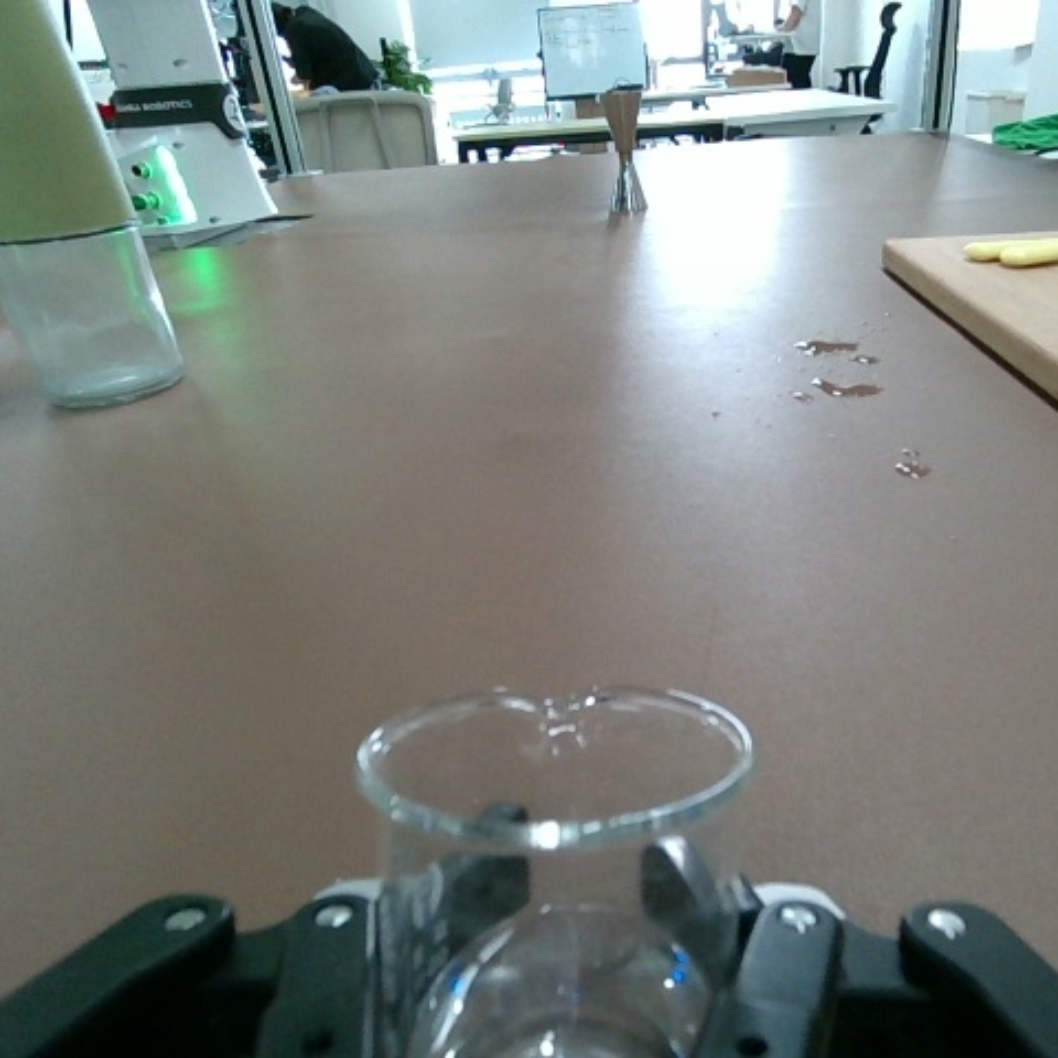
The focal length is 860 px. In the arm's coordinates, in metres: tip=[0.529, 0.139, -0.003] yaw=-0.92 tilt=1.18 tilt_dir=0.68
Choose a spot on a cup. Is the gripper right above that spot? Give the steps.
Cup: pixel (558, 909)
Spot straight below the gripper: (593, 843)
Error right in the image ~ -0.001 m
Error up in the image ~ -0.033 m
Image right, in the arm's axes = (cos(yaw), sin(yaw)) = (cos(-0.92), sin(-0.92)) = (0.606, -0.796)
Image up, in the arm's axes = (-sin(yaw), cos(yaw)) = (0.796, 0.606)
Move = error right * image right + error up * image up = -0.001 * (0.606, -0.796) + (-0.033) * (0.796, 0.606) = (-0.027, -0.019) m
Goal = tip + move = (0.529, 0.139) + (-0.027, -0.019) = (0.502, 0.120) m
Length of the move = sqrt((-0.027)**2 + (-0.019)**2) = 0.033 m
Lined up (within 0.02 m)? 0.033 >= 0.02, so no
